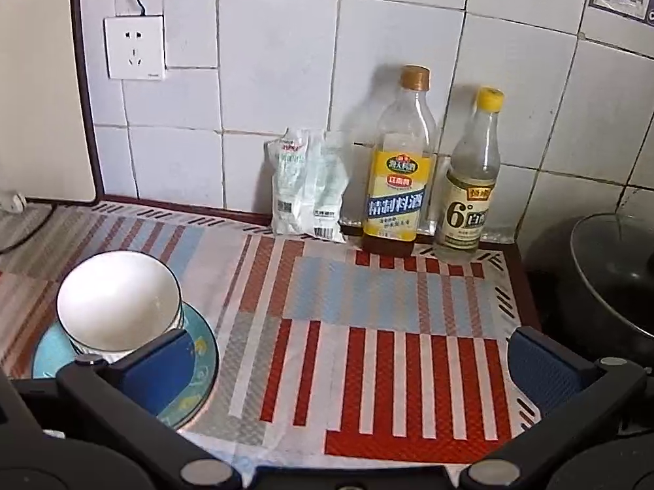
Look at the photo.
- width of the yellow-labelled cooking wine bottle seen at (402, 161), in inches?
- 2.9 in
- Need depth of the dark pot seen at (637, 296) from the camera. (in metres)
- 0.492 m
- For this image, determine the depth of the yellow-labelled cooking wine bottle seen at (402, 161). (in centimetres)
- 58.1 cm
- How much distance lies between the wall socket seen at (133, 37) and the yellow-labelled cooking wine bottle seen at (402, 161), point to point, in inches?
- 15.3 in
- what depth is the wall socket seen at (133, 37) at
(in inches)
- 22.1 in
